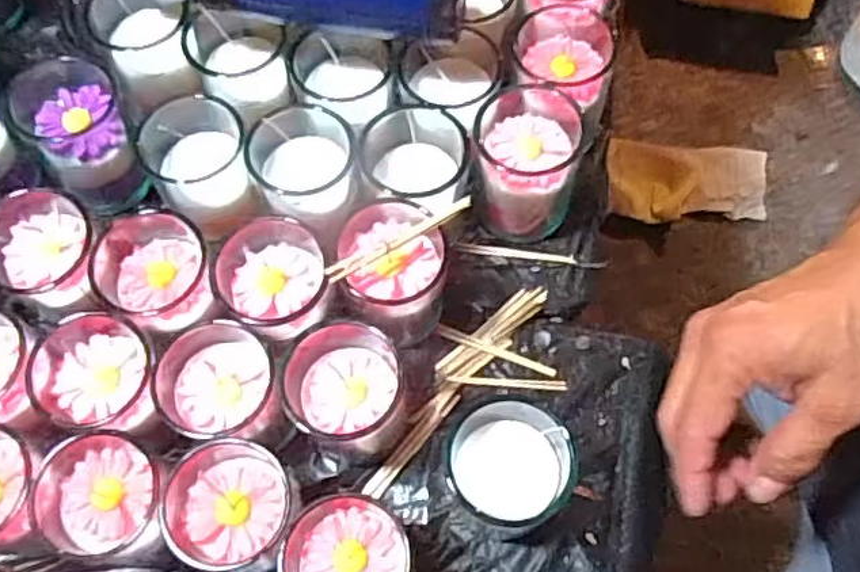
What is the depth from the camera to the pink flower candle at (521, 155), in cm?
54.4
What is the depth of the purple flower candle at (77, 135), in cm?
56.1
